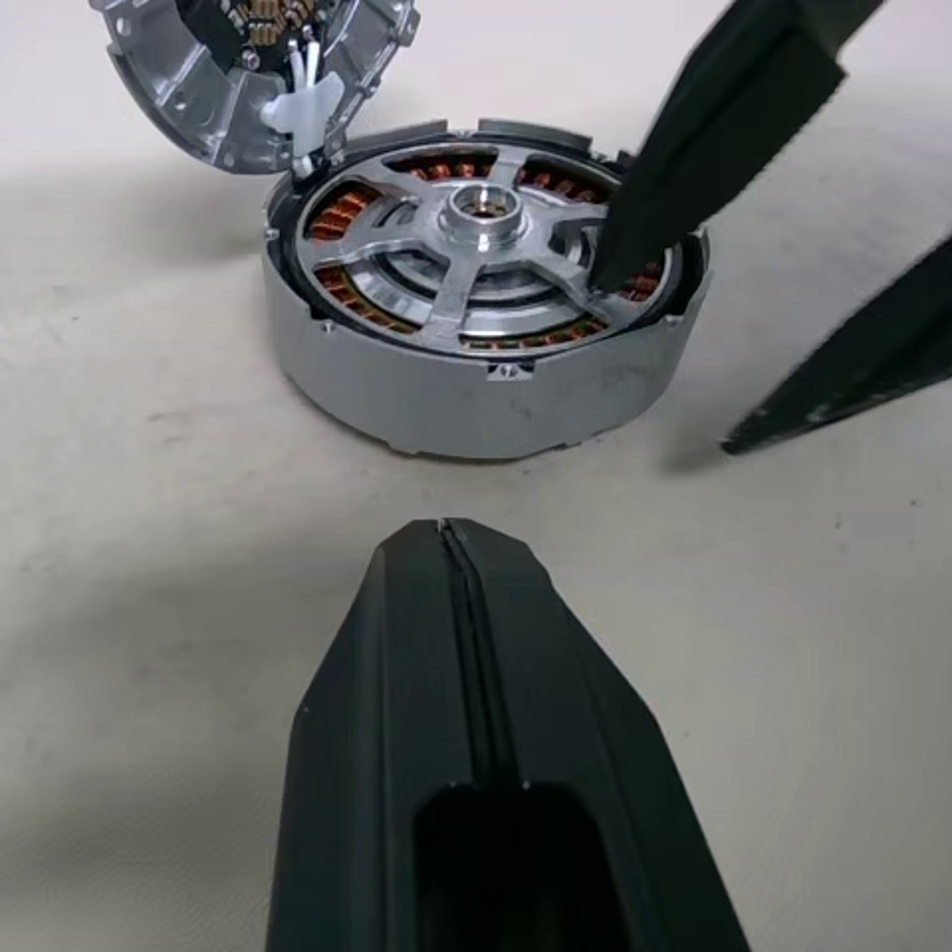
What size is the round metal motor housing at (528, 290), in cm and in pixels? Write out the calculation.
Physical span ≈ 8.7 cm
Edge pixels: (266, 290), (707, 290)
Span in pixels = 707 − 266 = 441 px
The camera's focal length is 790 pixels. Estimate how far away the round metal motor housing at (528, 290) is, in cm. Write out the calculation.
Depth = focal length × physical span ÷ span in pixels = 790 × 8.7 ÷ 441 = 15.6 cm
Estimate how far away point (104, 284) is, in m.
0.20
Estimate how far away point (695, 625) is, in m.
0.13
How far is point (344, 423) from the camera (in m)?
0.17
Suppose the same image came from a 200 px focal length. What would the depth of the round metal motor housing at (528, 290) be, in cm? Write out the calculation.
Depth = focal length × physical span ÷ span in pixels = 200 × 8.7 ÷ 441 = 3.9 cm
